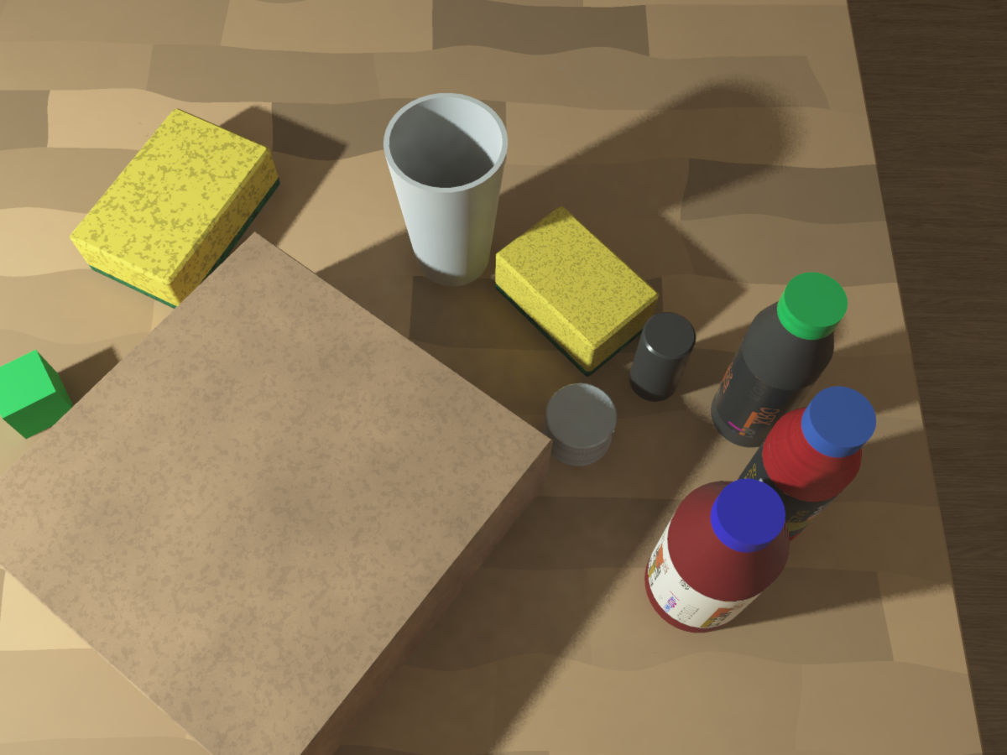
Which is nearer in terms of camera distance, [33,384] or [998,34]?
[33,384]

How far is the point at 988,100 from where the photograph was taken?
66.78 inches

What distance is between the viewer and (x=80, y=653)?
0.528 metres

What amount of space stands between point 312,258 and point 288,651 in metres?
0.269

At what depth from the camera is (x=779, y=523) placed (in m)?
0.428

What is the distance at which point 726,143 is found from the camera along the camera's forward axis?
2.227 ft

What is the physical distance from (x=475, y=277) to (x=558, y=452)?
0.132 meters

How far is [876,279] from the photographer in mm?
633

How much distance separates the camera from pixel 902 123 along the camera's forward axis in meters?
1.672

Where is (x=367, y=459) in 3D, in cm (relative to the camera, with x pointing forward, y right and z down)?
(50.5, -7.0, 4.2)

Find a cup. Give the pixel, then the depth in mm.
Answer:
[448,158], 589 mm

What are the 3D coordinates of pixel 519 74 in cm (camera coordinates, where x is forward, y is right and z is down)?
(70.3, 1.2, -21.7)

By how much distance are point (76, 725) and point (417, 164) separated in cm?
35.8

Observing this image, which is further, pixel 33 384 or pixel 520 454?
pixel 33 384

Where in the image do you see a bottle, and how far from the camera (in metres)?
[717, 554], 0.444 metres

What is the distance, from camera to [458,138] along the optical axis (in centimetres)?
57.4

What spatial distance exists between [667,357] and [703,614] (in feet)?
0.454

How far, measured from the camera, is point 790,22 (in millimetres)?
727

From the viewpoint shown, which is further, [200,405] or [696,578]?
[200,405]
